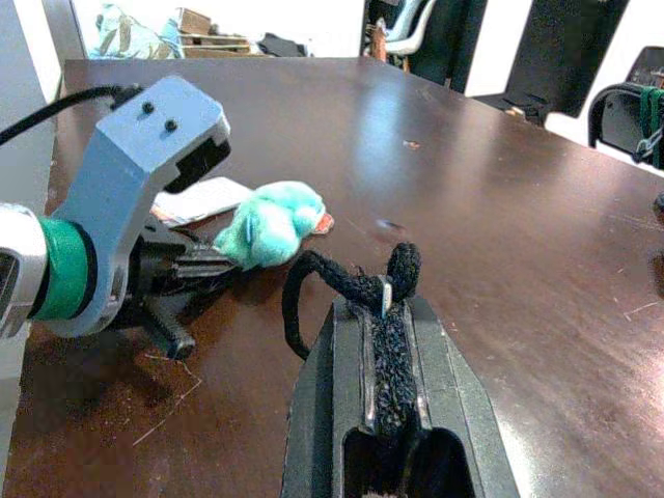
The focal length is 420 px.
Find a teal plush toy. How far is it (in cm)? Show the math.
Position in the image: (282, 212)
Edges: (243, 202), (299, 246)
Size in the image = sqrt((299 - 243)^2 + (246 - 202)^2) = 71 px
Physical size ≈ 5.1 cm
Depth = focal length * physical size / size in the image = 420 * 5.1 / 71 = 30.2 cm
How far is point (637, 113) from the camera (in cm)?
86.8
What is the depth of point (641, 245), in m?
0.379
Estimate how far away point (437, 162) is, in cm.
51.6
